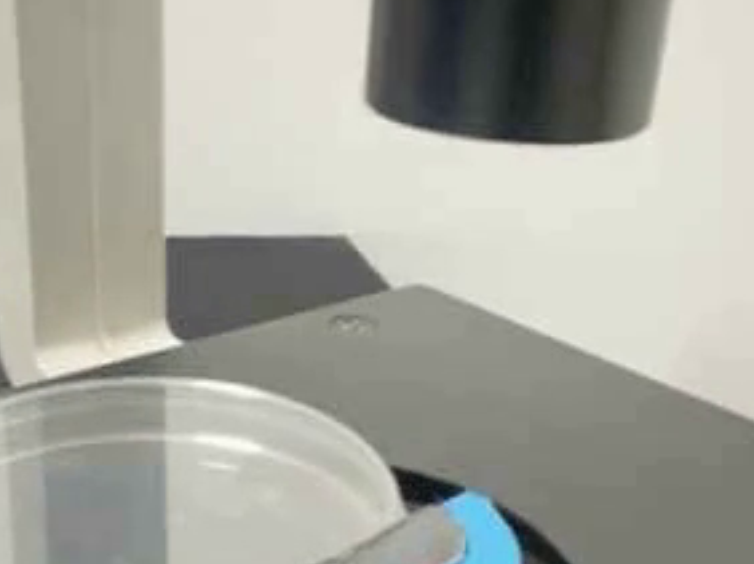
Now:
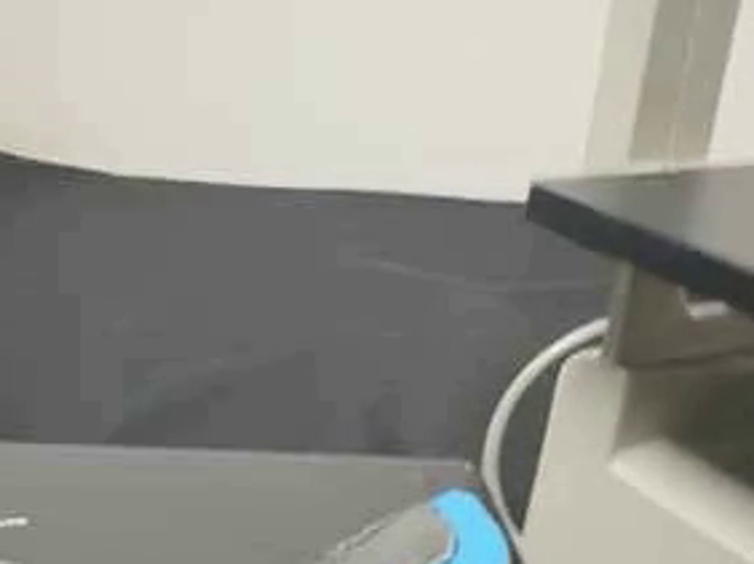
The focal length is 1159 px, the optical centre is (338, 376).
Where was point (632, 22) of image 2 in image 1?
out of view
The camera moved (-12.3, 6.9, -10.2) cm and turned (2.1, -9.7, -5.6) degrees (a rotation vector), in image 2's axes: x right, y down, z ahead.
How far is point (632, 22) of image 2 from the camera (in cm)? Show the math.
Same point in image 1: out of view, so can't triangulate
Depth: about 38.0 cm
